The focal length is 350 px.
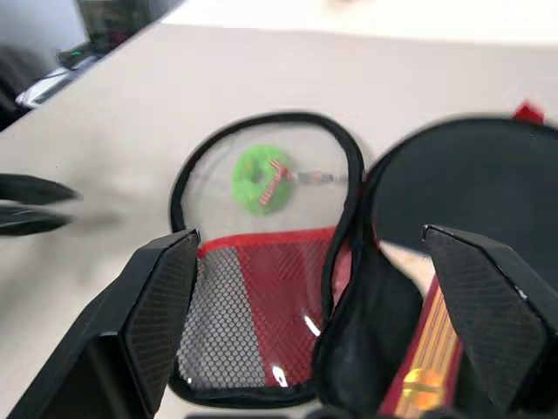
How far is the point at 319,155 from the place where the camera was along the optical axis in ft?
1.09

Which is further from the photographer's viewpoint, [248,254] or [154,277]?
[248,254]

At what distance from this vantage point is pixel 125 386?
2.54 inches

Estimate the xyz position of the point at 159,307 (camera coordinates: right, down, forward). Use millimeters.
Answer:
(-25, 21, 74)

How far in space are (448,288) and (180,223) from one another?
24.9 cm

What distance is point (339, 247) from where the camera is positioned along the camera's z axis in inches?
9.98

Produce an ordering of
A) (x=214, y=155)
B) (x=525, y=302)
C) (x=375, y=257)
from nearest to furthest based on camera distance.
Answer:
1. (x=525, y=302)
2. (x=375, y=257)
3. (x=214, y=155)

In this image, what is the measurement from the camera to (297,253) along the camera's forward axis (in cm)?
26.4

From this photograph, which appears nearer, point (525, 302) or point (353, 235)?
point (525, 302)

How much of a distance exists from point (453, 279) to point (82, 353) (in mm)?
87

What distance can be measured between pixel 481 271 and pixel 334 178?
0.24 meters

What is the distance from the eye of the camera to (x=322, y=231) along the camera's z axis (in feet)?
0.89

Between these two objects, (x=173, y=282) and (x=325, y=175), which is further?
(x=325, y=175)

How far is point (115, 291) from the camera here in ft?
0.23

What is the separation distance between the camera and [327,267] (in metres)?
0.24

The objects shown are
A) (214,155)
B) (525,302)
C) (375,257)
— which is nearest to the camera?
(525,302)

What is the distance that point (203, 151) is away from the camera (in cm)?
36.5

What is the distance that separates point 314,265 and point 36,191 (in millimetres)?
229

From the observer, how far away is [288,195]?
1.013ft

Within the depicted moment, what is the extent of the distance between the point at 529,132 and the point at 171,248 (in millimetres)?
330

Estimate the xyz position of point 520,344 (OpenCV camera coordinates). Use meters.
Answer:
(0.048, 0.026, 0.066)

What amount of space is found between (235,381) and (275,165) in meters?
0.19

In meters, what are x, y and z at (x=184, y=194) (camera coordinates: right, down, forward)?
(-0.088, -0.015, 0.336)
